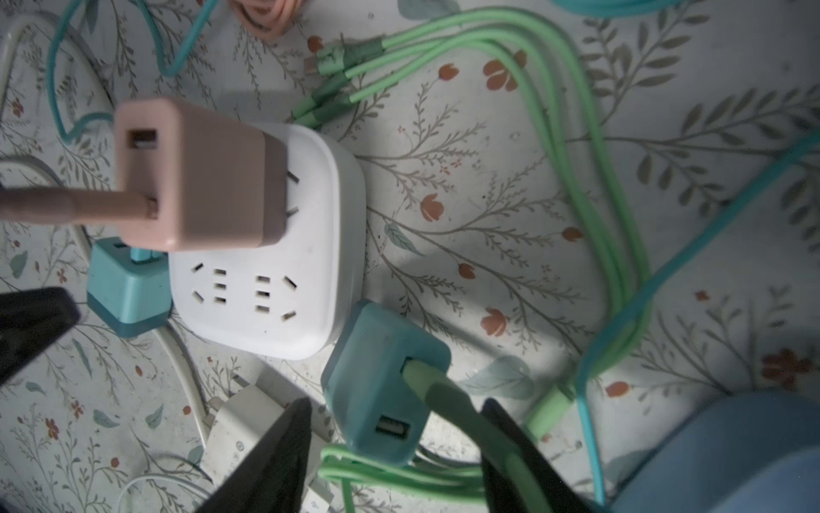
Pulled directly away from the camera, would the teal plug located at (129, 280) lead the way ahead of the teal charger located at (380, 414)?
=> yes
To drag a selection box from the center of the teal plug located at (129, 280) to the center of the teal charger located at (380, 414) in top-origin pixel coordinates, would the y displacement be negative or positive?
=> positive
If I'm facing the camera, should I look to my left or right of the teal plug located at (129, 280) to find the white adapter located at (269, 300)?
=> left
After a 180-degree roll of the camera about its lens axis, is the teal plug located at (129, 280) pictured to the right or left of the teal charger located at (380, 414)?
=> right
